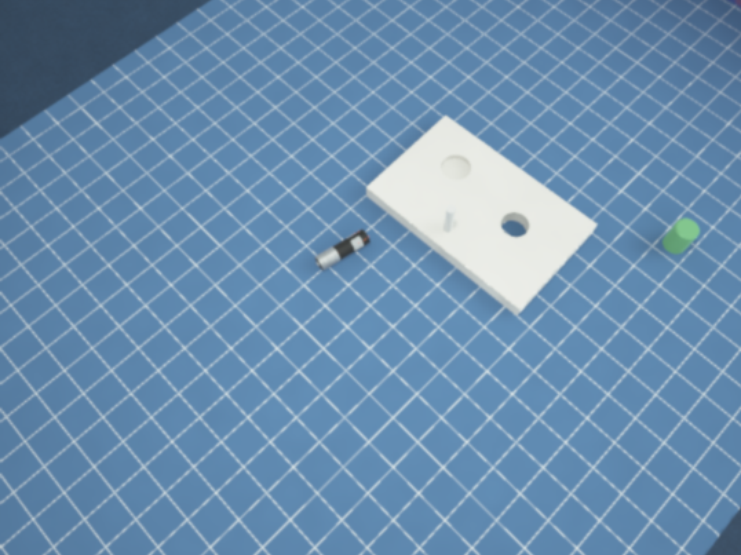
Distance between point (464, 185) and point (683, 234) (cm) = 19.3
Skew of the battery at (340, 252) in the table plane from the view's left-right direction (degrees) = 34
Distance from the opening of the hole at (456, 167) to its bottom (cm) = 0.6
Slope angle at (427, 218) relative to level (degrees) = 0
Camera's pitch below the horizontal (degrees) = 65
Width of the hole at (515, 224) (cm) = 2.6
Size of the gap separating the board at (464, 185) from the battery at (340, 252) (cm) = 3.2
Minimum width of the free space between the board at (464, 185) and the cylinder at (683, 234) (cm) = 6.2
